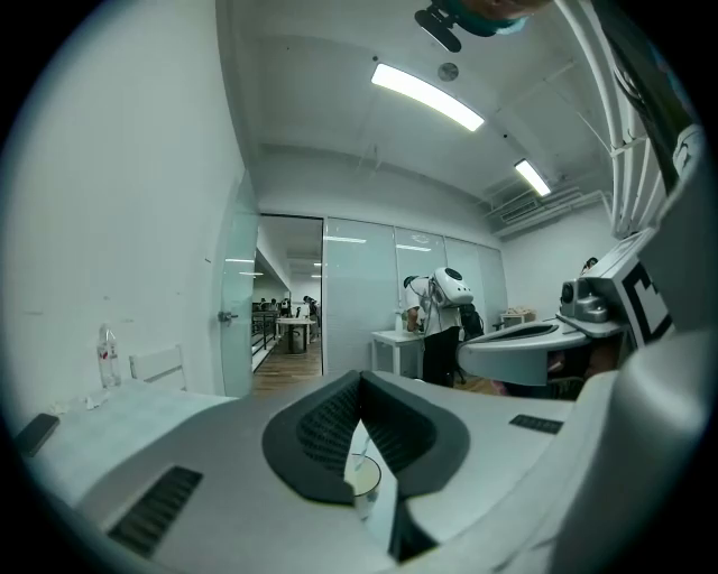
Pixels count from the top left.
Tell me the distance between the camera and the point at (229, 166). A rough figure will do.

1.0 metres

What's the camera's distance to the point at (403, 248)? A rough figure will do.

2.5 metres

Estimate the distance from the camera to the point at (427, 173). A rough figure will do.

2.4 metres

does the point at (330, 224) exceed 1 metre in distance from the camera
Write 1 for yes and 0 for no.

1

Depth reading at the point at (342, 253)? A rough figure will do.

2.2 metres

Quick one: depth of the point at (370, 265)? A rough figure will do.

2.3 metres

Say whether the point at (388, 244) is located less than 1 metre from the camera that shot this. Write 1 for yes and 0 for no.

0

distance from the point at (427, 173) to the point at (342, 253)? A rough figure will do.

2.1 metres

